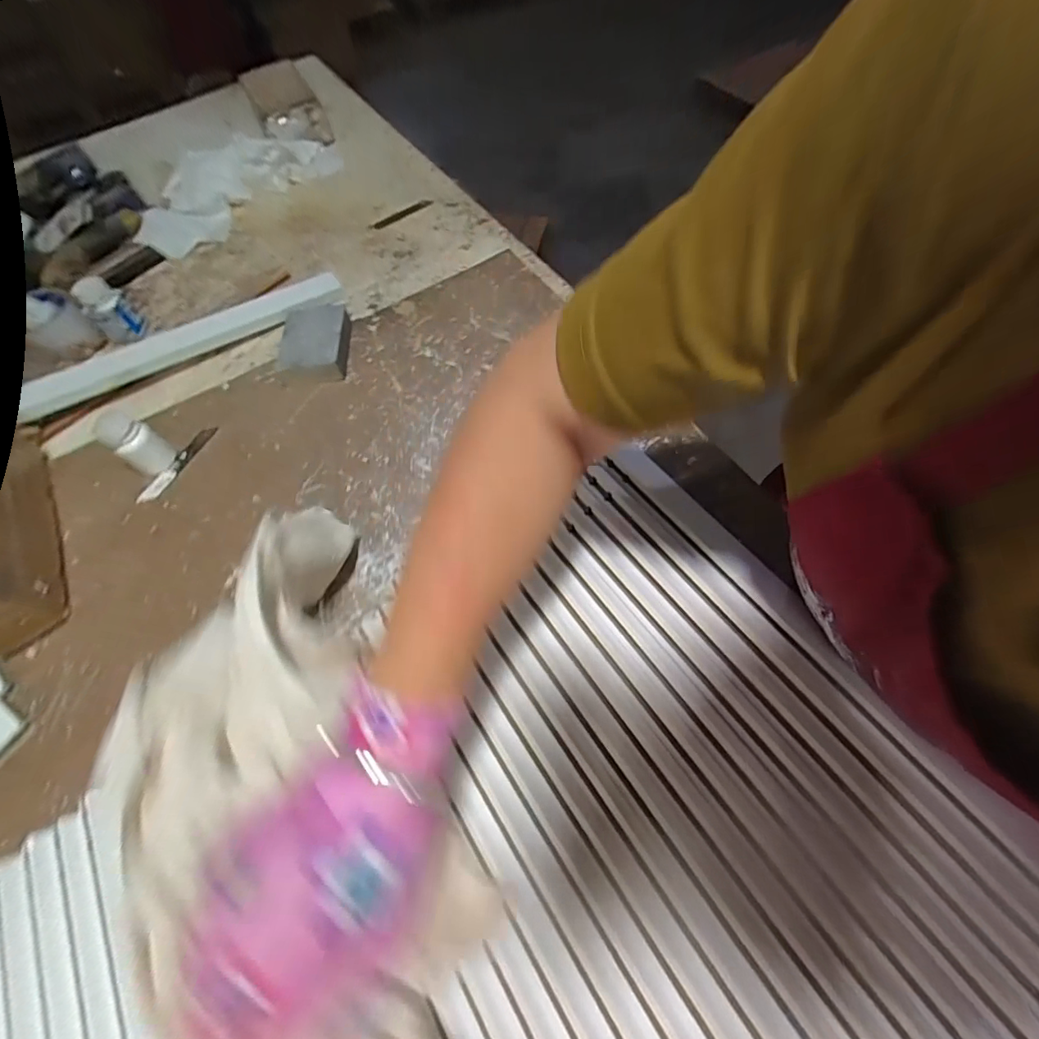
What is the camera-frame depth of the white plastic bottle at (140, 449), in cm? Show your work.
Edges: (101, 415), (171, 469)
Real size parallel to the image plane ≈ 8.6 cm
Size in pixels = √((171 - 101)² + (469 - 415)²) = 88 px
Focal length ≈ 480 px
Distance from the camera = focal length × real size / size in pixels = 480 × 8.6 / 88 = 46.9 cm
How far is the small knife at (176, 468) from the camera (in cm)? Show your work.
Edges: (212, 427), (142, 503)
Real size parallel to the image plane ≈ 10.9 cm
Size in pixels = √((212 - 142)² + (503 - 427)²) = 103 px
Distance from the camera = focal length × real size / size in pixels = 480 × 10.9 / 103 = 50.8 cm
